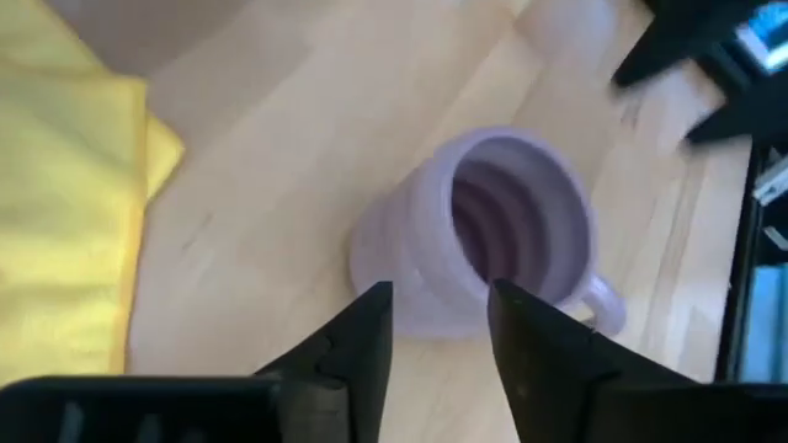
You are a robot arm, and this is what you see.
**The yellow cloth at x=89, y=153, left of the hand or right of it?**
left

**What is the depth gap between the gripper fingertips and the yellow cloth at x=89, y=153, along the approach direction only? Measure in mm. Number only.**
82

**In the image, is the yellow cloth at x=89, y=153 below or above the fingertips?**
above

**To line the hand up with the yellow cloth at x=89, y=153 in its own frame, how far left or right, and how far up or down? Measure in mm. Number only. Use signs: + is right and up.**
[-150, 25]

